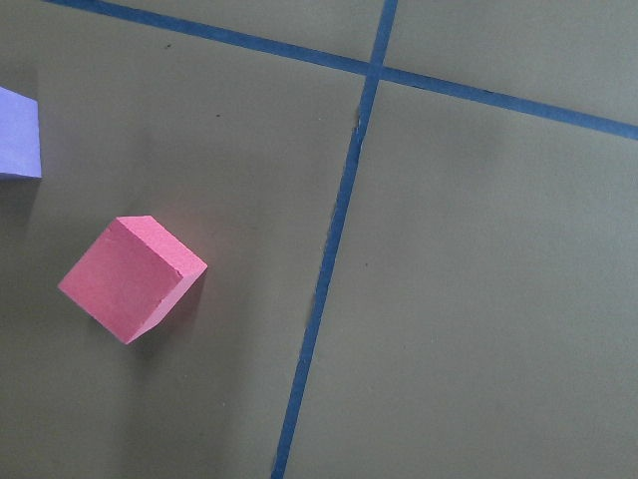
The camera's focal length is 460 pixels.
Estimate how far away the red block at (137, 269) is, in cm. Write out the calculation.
True size ≈ 7.9 cm
Opposite edges: (95, 318), (170, 233)
Size in pixels = √((170 - 95)² + (318 - 233)²) = 113 px
Depth = focal length · true size / size in pixels = 460 · 7.9 / 113 = 32.2 cm
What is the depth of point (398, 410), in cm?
36.6
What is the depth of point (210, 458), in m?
0.371
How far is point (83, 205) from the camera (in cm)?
36.1
